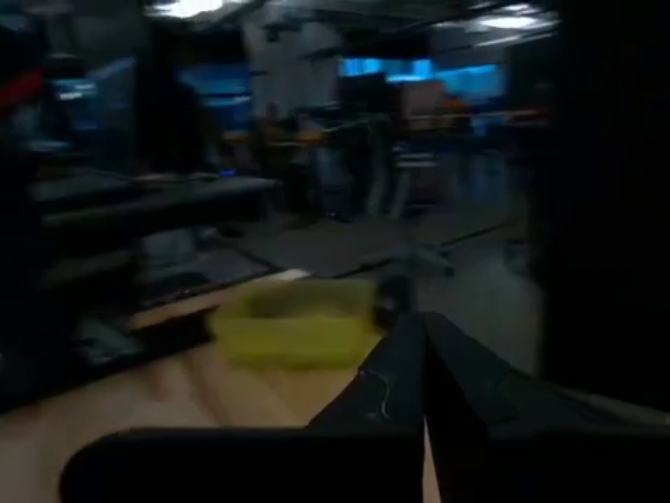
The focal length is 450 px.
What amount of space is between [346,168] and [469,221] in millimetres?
1355

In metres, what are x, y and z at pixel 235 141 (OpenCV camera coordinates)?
(-1.099, -1.228, 5.202)

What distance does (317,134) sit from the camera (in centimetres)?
495.9

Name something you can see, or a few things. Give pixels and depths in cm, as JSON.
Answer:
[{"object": "yellow tray", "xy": [295, 331], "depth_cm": 53.4}]

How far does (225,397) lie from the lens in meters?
0.504

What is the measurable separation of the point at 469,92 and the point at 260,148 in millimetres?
2360

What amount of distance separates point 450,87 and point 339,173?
4.898 ft

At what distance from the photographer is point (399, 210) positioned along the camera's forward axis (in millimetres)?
2954

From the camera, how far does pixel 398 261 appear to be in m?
3.199

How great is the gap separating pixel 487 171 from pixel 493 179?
10.4cm

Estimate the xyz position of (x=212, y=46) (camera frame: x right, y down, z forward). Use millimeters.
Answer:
(-1367, -2318, 5271)

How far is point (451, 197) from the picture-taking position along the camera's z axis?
4.756 meters

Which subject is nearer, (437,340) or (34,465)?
(437,340)

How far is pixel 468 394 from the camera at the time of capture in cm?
6.5

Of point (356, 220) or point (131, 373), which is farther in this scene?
point (356, 220)

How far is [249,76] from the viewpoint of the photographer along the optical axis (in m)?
5.262

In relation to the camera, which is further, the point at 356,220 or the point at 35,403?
the point at 356,220

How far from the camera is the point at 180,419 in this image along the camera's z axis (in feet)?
1.550
